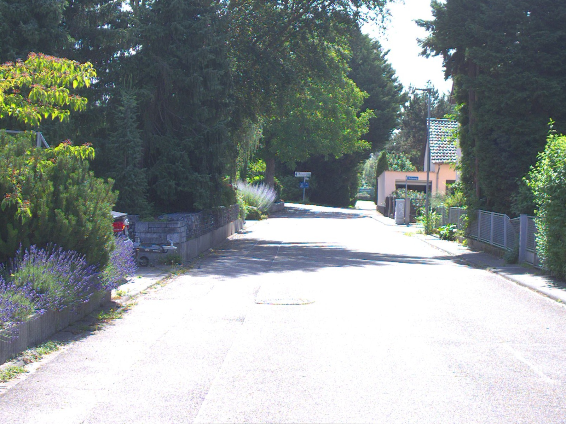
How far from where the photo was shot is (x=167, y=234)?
912 inches

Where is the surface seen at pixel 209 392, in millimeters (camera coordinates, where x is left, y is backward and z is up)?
(535, -8795, -1301)

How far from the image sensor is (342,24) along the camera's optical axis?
3384 centimetres

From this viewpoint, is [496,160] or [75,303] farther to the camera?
[496,160]

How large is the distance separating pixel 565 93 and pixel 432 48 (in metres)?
4.74

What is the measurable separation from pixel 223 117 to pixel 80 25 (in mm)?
4379

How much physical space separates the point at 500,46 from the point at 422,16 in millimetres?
2741

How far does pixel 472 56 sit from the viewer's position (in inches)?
1380

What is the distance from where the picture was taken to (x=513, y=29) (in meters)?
30.8

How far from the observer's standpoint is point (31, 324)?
33.3 ft

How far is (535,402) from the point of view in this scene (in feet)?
28.5

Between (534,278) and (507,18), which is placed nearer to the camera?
(534,278)

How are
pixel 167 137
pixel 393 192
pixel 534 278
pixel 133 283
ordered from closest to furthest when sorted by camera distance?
pixel 133 283, pixel 534 278, pixel 167 137, pixel 393 192

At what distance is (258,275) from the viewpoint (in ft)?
65.1

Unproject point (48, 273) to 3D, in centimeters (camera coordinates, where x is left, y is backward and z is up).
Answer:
(222, -1147, -58)

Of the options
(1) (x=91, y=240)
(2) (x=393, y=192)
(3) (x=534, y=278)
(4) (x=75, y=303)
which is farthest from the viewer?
(2) (x=393, y=192)

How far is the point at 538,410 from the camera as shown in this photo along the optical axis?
27.2ft

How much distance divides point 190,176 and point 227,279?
9026 mm

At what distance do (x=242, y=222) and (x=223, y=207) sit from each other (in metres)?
8.15

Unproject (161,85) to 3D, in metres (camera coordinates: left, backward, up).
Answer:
(2.78, -27.62, 2.87)

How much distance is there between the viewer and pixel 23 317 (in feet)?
34.4

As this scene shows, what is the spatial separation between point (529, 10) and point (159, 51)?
374 inches

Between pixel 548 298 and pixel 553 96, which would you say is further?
pixel 553 96
